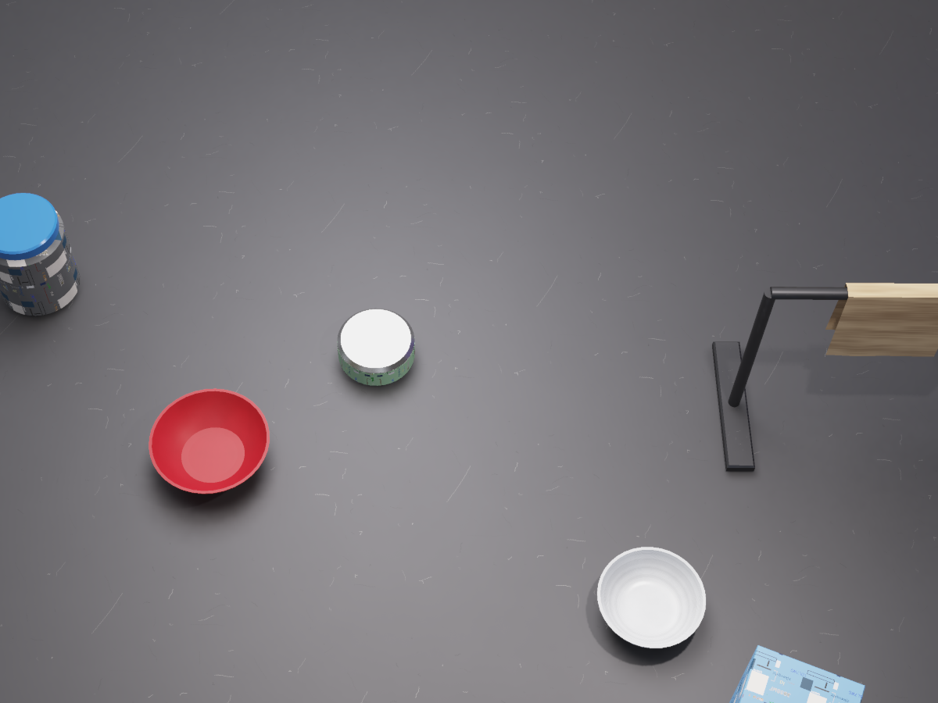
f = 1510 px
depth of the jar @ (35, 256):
1.6 m
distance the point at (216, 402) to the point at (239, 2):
0.6 m
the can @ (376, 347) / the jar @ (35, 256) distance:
0.4 m
